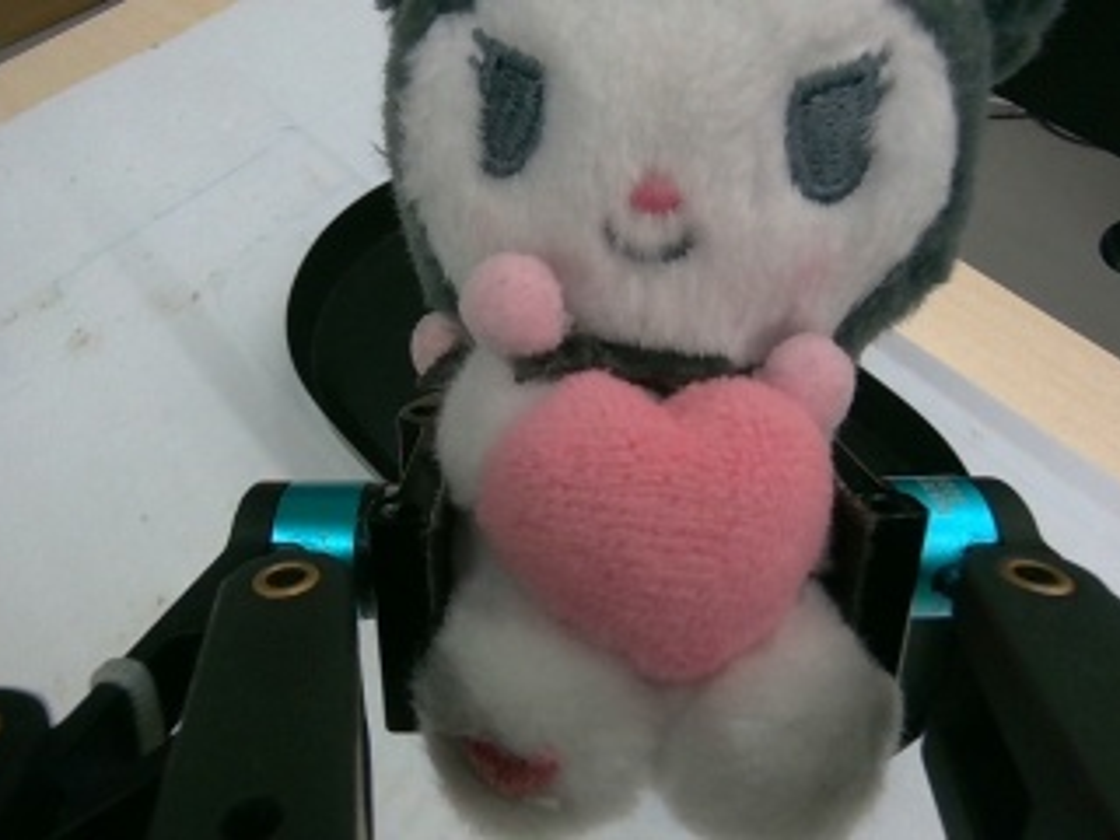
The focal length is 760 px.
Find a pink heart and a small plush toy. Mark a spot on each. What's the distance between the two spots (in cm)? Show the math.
Pink heart: at (652, 512), depth ≈ 6.4 cm
Small plush toy: at (677, 162), depth ≈ 6.5 cm
Difference in the image plane ≈ 3.0 cm
Depth difference = 6.5 − 6.4 = 0.1 cm
Straight-line distance = √(difference in the image plane² + depth difference²) = √(3.0² + 0.1²) = 3.0 cm
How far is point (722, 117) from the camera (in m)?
0.063
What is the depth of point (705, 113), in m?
0.063
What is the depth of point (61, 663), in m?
0.277
